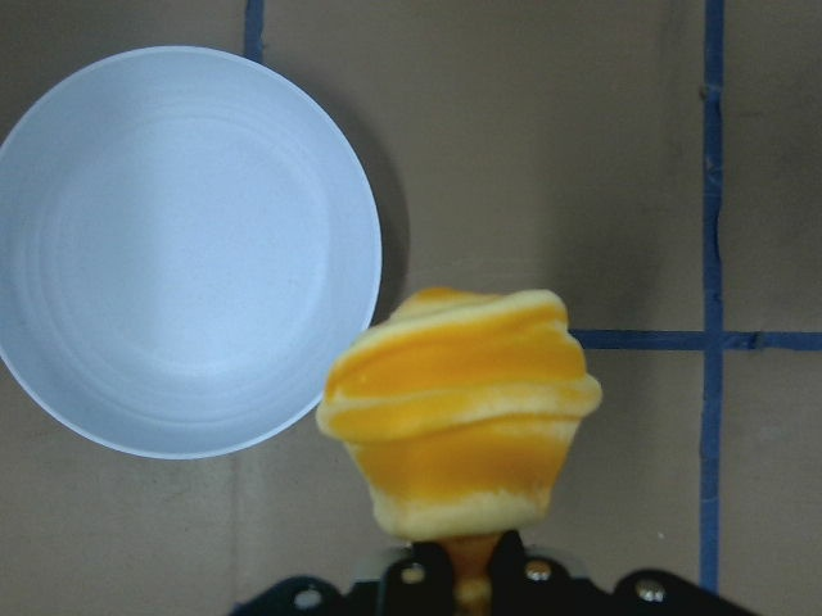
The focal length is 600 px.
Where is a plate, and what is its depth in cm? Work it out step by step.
Location: (189, 225)
Edges: (190, 48), (190, 457)
Size in the image = 457 - 48 = 409 px
Physical size ~ 19.9 cm
Depth = focal length * physical size / size in the image = 600 * 19.9 / 409 = 29.2 cm
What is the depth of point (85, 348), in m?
0.306
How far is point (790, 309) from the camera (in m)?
0.313
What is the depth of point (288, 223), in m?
0.312
